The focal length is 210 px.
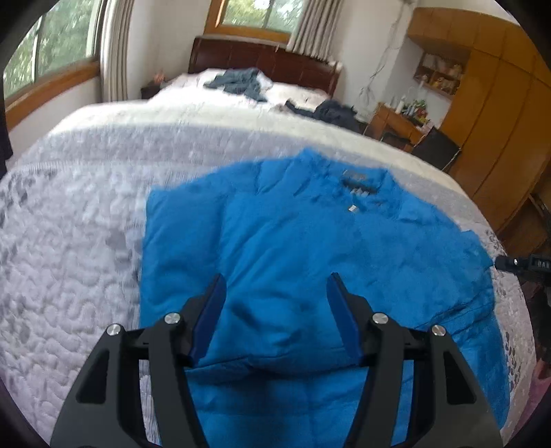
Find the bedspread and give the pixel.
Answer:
[69,261]

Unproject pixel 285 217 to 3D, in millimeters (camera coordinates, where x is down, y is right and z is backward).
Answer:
(-9, 8, -188)

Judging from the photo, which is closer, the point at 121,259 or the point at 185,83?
the point at 121,259

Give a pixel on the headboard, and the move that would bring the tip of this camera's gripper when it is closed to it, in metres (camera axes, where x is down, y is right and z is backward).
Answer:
[261,62], offset (-1.990, -0.183, -1.809)

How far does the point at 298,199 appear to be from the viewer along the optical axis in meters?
0.216

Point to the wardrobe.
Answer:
(499, 114)

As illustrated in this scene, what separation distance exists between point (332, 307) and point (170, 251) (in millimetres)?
111

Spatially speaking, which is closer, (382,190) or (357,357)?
(357,357)

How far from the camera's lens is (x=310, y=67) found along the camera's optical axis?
2.012 meters

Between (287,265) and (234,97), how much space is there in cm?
186.8

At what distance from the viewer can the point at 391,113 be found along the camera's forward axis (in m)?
2.145

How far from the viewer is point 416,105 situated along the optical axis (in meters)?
2.171

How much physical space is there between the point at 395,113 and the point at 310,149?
2.609 meters

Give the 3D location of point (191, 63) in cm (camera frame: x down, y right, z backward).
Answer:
(-196.8, -102.3, -181.1)

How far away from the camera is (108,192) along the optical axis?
7.94 inches

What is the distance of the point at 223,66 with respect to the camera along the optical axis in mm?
1916

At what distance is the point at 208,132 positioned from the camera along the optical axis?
1.146 ft

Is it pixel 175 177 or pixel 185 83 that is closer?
pixel 175 177

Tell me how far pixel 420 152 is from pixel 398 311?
212.3 cm

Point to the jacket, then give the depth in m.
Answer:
[293, 261], 0.153 m

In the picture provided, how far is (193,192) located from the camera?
18.9 cm
